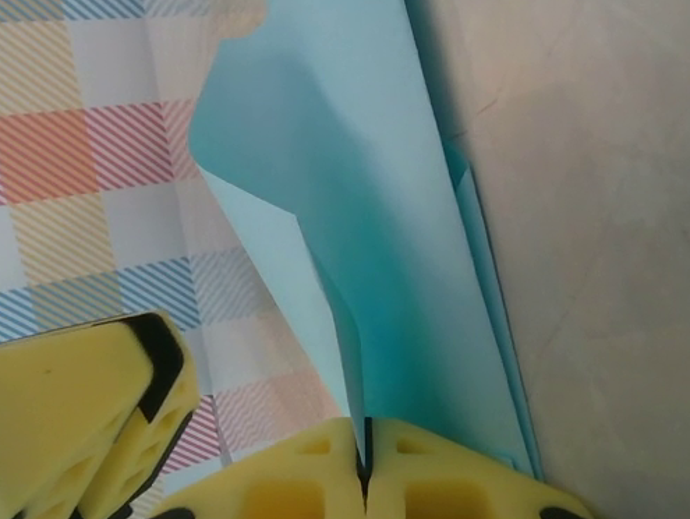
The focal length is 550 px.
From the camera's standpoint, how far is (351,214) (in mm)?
93

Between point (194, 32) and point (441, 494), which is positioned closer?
point (441, 494)

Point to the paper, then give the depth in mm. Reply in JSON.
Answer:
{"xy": [378, 253], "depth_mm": 89}

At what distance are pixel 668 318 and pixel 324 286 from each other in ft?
0.183

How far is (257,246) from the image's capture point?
10.8 centimetres

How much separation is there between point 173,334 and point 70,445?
1.31 inches

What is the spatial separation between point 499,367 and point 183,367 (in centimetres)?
8.7

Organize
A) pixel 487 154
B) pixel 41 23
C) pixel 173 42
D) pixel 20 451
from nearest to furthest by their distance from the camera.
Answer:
1. pixel 487 154
2. pixel 20 451
3. pixel 173 42
4. pixel 41 23

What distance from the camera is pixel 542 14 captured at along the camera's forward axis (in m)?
0.055

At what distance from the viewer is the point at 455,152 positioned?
0.242 ft

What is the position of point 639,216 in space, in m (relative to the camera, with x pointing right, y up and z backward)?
(0.027, 0.004, -0.049)

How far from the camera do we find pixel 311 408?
0.187 meters

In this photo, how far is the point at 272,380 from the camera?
244 mm

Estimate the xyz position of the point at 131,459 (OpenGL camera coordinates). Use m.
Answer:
(-0.054, -0.051, -0.141)

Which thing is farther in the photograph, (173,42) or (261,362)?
(173,42)

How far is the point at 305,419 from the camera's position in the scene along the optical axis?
0.198 meters

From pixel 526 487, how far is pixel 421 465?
13 millimetres

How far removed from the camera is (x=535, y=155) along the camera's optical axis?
0.198 ft
